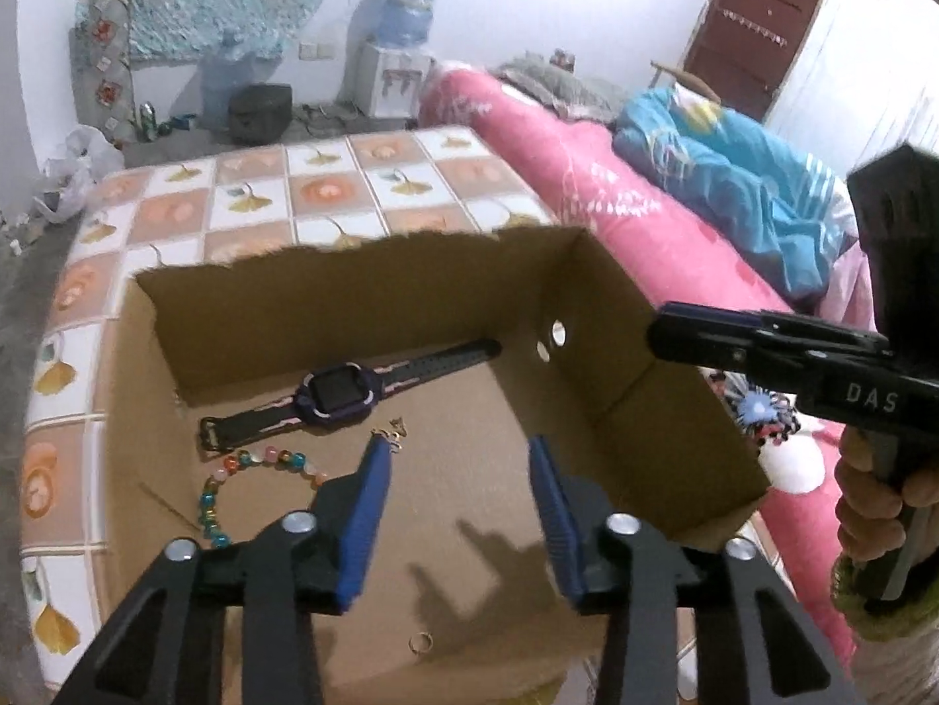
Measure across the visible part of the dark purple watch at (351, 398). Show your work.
True size ≈ 4.0 cm
Endpoints: (342, 364), (358, 420)
Size in pixels = √((358 − 342)² + (420 − 364)²) = 58 px
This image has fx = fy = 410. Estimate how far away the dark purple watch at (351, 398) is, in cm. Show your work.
Depth = focal length × true size ÷ size in pixels = 410 × 4.0 ÷ 58 = 28.3 cm
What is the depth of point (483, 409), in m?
0.295
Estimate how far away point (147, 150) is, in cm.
121.7
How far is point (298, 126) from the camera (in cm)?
151.8
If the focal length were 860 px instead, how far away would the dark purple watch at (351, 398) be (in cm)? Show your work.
Depth = focal length × true size ÷ size in pixels = 860 × 4.0 ÷ 58 = 59.3 cm
